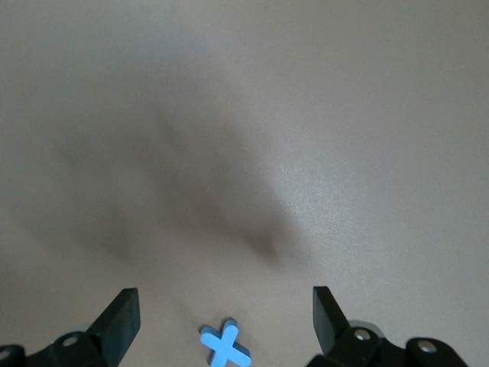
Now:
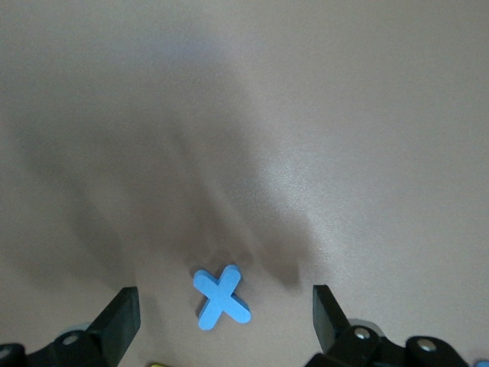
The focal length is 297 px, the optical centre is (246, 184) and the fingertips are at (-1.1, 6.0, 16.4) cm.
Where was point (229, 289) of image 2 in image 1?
[230, 340]
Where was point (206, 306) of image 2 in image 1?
[214, 356]
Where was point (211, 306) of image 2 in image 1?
[217, 356]
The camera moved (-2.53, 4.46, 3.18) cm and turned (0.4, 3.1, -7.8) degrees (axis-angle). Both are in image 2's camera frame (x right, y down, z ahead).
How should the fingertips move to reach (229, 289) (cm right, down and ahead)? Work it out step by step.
In image 1: (230, 340)
Lens distortion: small
Corrected for the turn = (230, 340) rotated by (-0.4, -3.1, 7.8) degrees = (192, 339)
Disparity in y = 339 - 289 = 50 px
Pixels from centre = 339 - 184 = 155 px
Depth = (focal length * move down - pixels from centre * move ahead) / disparity = (297 * 4.46 - 155 * 3.18) / 50 = (1324.62 - 492.9) / 50 = 831.72 / 50 = 16.6 cm
Right of the camera = (x - centre x) * depth / focal length = (229 - 246) * 16.6 / 297 = -1.0 cm
Down from the camera = (y - centre y) * depth / focal length = (289 - 184) * 16.6 / 297 = 5.9 cm
Offset = (right, down, depth) - fingertips = (-1.0, 5.9, 16.6) - (-1.1, 6.0, 16.4) = (0.1, -0.1, 0.2) cm
Would closing now pinch that exact spot? yes
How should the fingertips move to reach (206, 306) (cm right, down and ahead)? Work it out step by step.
In image 1: (214, 356)
Lens distortion: small
Corrected for the turn = (214, 356) rotated by (-0.4, -3.1, 7.8) degrees = (174, 353)
Disparity in y = 353 - 306 = 47 px
Pixels from centre = 353 - 184 = 169 px
Depth = (focal length * move down - pixels from centre * move ahead) / disparity = (297 * 4.46 - 169 * 3.18) / 47 = (1324.62 - 537.42) / 47 = 787.2 / 47 = 16.7 cm
Right of the camera = (x - centre x) * depth / focal length = (206 - 246) * 16.7 / 297 = -2.2 cm
Down from the camera = (y - centre y) * depth / focal length = (306 - 184) * 16.7 / 297 = 6.9 cm
Offset = (right, down, depth) - fingertips = (-2.2, 6.9, 16.7) - (-1.1, 6.0, 16.4) = (-1.1, 0.9, 0.3) cm
Would closing now pinch that exact spot? yes
